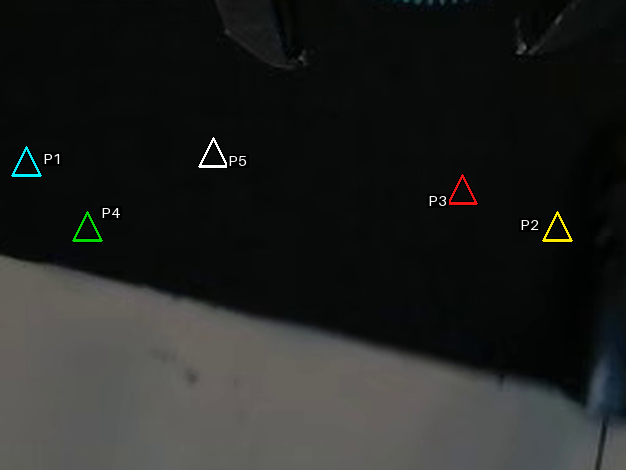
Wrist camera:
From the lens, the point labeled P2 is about 0.578 metres away.
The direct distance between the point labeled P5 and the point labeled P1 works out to 0.132 metres.
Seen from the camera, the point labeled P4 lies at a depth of 0.604 metres.
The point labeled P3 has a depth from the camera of 0.585 metres.
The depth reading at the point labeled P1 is 0.608 metres.
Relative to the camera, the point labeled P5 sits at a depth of 0.600 metres.
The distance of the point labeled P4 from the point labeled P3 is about 0.260 metres.
